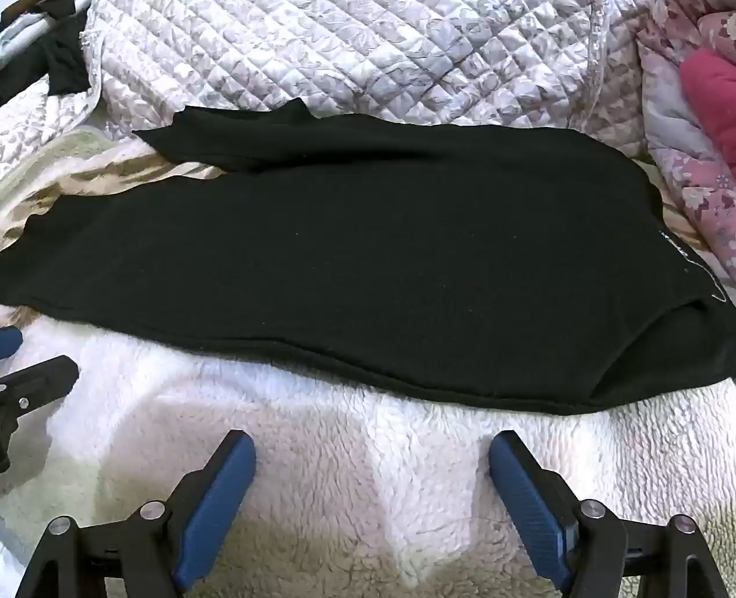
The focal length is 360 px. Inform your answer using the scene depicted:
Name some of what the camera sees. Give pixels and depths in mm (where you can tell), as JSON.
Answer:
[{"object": "quilted floral cover", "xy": [372, 28]}, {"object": "fleecy white blanket", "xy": [372, 465], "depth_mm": 104}]

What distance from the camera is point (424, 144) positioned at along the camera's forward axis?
26.5 centimetres

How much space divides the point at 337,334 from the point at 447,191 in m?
0.130

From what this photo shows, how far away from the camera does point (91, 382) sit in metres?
0.125

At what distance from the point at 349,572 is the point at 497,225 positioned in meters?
0.173

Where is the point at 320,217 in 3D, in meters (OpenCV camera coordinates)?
(-0.026, -0.046, 0.197)

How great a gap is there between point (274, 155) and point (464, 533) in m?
0.301

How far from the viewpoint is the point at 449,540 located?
8.5 centimetres

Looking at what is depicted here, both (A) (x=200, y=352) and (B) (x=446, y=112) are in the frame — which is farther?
(B) (x=446, y=112)

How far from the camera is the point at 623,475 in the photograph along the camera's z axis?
0.095m

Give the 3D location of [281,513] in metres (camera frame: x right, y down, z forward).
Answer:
(-0.027, 0.064, 0.093)

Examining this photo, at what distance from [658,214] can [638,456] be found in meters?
0.248

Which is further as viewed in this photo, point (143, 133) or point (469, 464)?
point (143, 133)

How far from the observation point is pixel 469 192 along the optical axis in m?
0.212

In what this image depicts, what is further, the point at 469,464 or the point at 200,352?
the point at 200,352

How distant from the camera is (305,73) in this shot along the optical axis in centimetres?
39.9

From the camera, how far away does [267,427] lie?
11.5 cm

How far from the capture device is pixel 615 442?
0.105 metres
